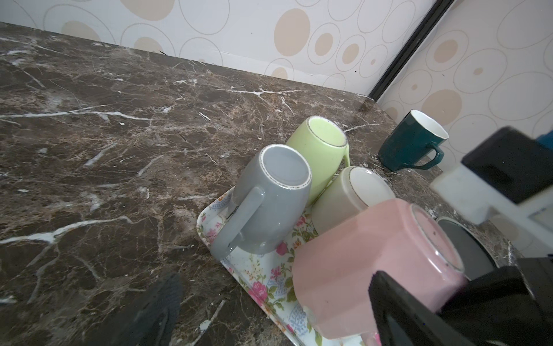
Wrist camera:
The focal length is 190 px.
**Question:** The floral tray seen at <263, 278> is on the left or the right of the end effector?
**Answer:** left

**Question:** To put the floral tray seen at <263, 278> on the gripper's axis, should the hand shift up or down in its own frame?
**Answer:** down

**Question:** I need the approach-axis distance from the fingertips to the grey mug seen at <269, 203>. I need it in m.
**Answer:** 0.077

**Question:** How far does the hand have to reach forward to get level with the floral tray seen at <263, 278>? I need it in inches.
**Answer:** 3.1

